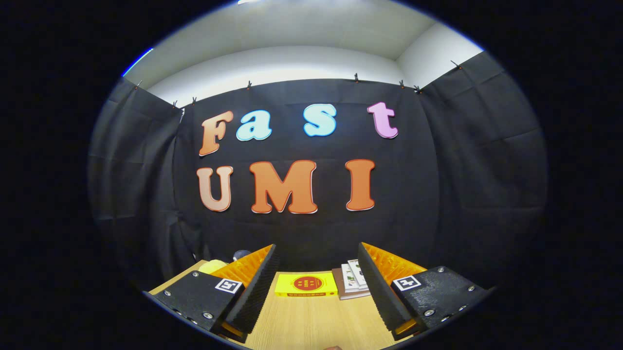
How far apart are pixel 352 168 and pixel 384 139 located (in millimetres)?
273

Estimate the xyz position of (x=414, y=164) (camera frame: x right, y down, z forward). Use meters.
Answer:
(0.548, -0.107, 0.770)

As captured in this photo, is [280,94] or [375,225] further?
[280,94]

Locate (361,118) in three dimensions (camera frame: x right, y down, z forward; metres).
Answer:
(0.257, -0.412, 0.821)

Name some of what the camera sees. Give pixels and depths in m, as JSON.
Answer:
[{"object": "black cloth wall", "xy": [438, 195], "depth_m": 0.735}]

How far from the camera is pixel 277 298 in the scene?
46.0 centimetres

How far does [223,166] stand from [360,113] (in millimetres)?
897

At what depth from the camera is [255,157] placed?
0.85 m

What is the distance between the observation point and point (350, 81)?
84.7cm

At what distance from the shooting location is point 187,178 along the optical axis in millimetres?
895

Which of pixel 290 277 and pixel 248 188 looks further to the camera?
pixel 248 188

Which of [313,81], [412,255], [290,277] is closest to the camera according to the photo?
[290,277]

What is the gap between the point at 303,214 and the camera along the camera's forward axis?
808mm

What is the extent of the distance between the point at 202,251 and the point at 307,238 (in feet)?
2.77

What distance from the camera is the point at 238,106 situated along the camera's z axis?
0.92m

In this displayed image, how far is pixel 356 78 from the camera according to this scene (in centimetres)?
84.3

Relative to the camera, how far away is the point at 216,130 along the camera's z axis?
90.5 cm

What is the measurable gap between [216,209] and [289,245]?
0.53 meters
